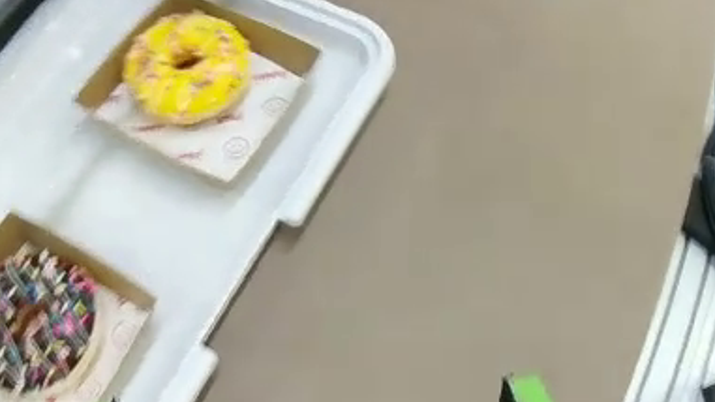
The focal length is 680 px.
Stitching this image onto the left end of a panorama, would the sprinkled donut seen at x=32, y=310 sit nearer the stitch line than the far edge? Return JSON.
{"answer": "no"}
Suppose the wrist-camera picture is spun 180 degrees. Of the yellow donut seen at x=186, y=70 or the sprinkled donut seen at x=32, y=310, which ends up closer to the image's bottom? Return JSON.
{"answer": "the yellow donut"}
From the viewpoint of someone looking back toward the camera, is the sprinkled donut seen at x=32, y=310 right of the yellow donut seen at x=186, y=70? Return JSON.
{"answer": "yes"}
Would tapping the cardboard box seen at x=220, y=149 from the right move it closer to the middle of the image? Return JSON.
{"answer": "no"}
